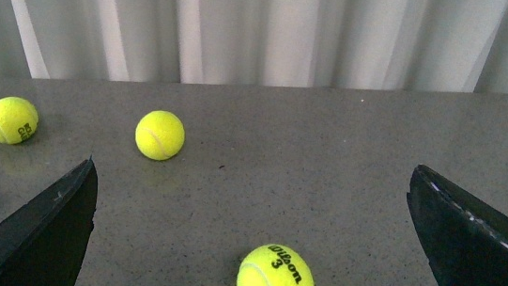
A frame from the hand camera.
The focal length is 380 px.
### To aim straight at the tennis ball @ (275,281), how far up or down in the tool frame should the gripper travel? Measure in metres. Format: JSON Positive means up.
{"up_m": -0.226}

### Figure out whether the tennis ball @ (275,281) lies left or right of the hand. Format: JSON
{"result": "right"}

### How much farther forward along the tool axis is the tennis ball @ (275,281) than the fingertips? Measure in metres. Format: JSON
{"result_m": 0.113}

